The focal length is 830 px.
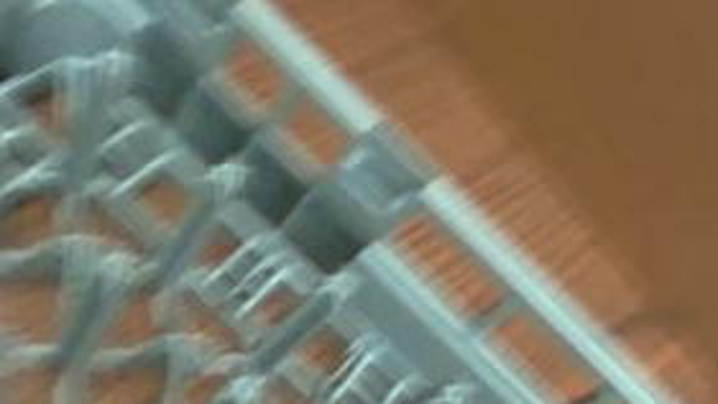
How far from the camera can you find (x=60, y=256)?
1.041 feet

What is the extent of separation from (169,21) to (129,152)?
0.058m

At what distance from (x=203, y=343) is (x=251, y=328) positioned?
23mm

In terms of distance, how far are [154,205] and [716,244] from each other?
0.991 ft

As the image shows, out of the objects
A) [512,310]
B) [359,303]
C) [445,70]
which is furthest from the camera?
[445,70]

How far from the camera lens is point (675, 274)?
478mm

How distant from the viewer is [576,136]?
489mm

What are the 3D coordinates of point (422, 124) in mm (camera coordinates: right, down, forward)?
(36, -43, 477)

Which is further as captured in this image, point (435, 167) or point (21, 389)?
point (435, 167)

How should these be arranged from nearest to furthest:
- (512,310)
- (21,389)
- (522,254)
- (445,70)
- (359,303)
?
(21,389)
(512,310)
(359,303)
(522,254)
(445,70)

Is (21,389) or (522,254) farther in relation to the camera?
(522,254)

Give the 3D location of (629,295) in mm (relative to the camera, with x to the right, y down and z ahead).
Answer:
(160, 56, 490)

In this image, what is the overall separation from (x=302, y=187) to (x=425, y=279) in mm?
62

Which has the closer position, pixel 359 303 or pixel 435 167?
pixel 359 303

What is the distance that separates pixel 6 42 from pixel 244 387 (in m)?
0.162

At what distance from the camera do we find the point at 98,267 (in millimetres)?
322

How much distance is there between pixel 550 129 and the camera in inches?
19.55

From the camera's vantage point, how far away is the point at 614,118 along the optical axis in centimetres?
47.0

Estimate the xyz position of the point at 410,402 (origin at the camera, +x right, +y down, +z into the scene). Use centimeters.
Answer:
(2.2, 8.7, 35.4)

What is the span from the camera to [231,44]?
0.325 meters

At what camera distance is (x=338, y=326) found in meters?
0.363

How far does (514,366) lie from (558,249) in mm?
164

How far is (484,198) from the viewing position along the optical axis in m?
0.471
